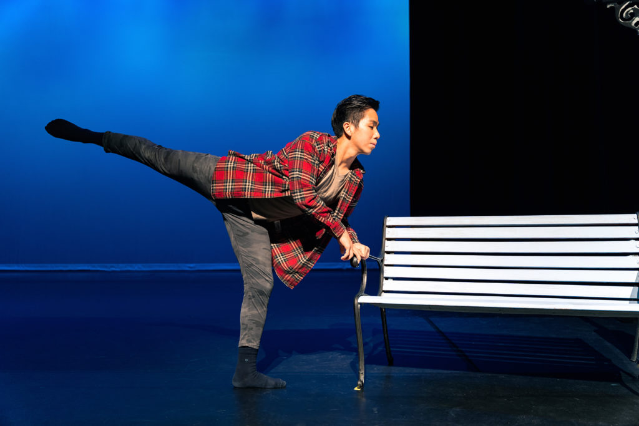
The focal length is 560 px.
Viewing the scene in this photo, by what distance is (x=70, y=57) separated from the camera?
7770 millimetres

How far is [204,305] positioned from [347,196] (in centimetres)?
261

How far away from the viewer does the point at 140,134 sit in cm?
782

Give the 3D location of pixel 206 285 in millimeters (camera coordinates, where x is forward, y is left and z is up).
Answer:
(6059, 1228, -796)

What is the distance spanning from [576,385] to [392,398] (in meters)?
0.77

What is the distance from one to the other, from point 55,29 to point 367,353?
713 centimetres

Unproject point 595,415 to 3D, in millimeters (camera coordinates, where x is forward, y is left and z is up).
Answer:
(1856, -920, -677)

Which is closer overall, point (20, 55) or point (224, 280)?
point (224, 280)

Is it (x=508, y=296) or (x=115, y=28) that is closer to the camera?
(x=508, y=296)

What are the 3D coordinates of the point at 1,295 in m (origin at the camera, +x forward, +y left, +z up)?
(5.27, 3.01, -0.78)

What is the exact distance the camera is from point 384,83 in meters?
7.75

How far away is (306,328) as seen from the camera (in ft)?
11.8

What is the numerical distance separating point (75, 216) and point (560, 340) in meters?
6.61

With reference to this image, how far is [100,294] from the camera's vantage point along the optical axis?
210 inches

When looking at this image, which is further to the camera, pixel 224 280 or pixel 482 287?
pixel 224 280

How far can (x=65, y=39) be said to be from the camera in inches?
307

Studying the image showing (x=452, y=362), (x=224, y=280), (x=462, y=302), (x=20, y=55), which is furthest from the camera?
(x=20, y=55)

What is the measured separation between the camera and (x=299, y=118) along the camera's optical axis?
7746 millimetres

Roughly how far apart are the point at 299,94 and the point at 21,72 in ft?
12.8

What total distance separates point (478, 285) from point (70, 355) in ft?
6.80

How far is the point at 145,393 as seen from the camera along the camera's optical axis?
7.14ft

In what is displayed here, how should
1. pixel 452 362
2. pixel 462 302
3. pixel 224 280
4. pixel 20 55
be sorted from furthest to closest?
pixel 20 55 → pixel 224 280 → pixel 452 362 → pixel 462 302

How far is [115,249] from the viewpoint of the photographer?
7.73 metres
